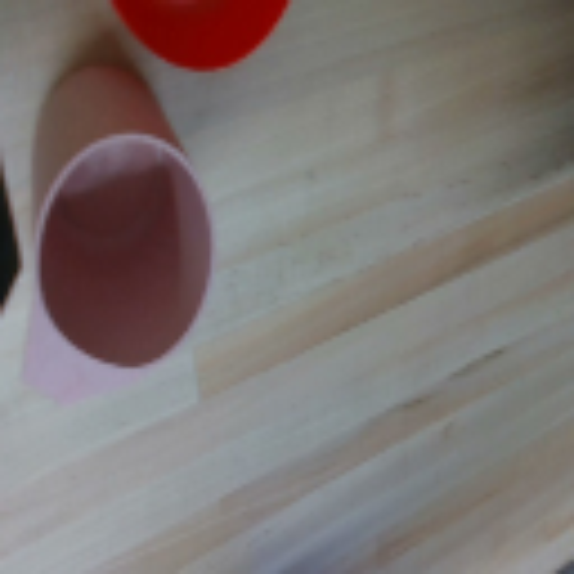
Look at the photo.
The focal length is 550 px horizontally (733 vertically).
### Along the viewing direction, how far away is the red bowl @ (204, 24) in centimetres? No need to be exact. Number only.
31

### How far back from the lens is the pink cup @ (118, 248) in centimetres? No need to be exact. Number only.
34

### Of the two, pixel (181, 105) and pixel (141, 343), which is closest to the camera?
pixel (141, 343)

